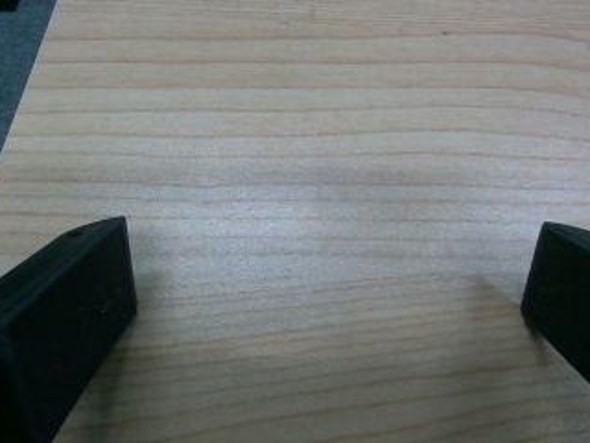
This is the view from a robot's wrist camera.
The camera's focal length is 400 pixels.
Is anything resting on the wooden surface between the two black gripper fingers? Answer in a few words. No, nothing is there
Tell me whether the worktop at (343,120) is closer to the camera than point (436,312). No
Compute the depth of point (131,377) in camera coordinates. [millimeters] 93mm from the camera.
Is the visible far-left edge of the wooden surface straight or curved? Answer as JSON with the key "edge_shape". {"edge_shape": "straight"}
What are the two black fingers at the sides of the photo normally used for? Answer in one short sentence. They are used to grip and hold objects.
